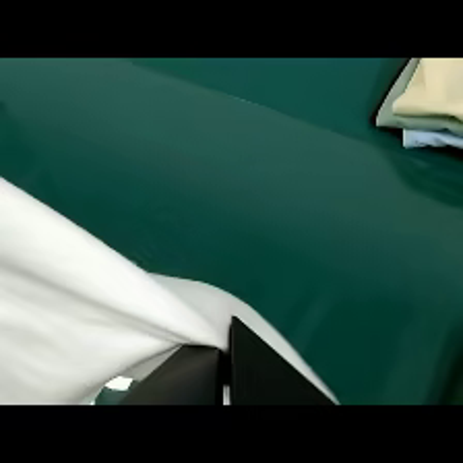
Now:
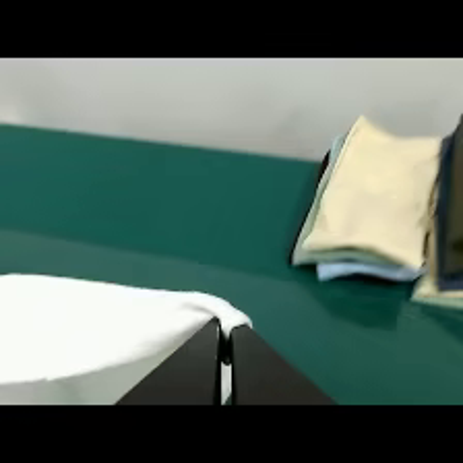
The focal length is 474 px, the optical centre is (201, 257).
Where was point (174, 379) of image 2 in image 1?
on the gripper
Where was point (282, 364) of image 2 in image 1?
on the gripper
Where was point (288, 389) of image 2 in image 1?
on the gripper
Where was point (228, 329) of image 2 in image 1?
on the gripper
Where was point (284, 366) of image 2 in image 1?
on the gripper
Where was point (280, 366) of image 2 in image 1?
on the gripper
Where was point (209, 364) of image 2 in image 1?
on the gripper
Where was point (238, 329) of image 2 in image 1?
on the gripper
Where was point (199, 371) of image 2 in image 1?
on the gripper
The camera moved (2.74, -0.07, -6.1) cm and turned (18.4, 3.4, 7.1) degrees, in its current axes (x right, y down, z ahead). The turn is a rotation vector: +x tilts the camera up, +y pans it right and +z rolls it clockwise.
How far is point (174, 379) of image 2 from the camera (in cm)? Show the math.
Same point in image 1: it moves with the camera, so can't triangulate
Depth ≈ 11.6 cm
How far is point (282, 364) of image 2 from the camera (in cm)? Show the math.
Same point in image 1: it moves with the camera, so can't triangulate
Depth ≈ 12.4 cm
